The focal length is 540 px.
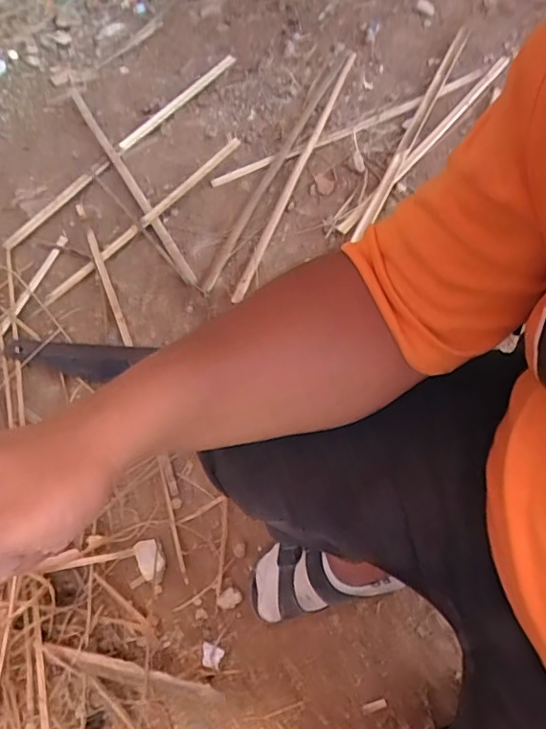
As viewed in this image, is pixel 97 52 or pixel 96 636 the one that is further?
pixel 97 52

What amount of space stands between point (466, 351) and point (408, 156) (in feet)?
2.765

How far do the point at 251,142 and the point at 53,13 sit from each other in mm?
913

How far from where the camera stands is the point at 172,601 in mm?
784

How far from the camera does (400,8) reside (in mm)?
1320

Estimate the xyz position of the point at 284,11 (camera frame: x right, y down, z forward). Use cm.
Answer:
(3.1, -91.8, 139.5)

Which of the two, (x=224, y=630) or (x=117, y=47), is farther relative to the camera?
(x=117, y=47)

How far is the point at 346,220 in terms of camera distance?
1.036 m

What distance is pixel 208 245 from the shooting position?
3.428 feet

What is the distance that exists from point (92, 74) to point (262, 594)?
1393 mm

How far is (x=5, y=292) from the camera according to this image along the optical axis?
3.549ft

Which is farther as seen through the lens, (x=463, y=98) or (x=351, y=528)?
(x=463, y=98)

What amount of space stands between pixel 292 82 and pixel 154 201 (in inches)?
17.77

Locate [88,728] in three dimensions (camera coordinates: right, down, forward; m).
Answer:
(-0.243, 0.480, 0.707)

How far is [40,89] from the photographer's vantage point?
142.8cm

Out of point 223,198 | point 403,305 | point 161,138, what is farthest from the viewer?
point 161,138

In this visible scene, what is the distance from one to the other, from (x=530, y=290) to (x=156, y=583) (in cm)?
68.0

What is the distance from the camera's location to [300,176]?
1.107 meters

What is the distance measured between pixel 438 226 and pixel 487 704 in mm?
332

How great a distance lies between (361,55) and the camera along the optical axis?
1262 mm

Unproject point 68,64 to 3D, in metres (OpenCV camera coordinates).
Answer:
(-0.564, -0.826, 1.479)

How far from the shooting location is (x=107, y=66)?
1439 millimetres

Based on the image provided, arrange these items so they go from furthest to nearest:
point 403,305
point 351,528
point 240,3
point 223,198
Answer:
point 240,3
point 223,198
point 351,528
point 403,305
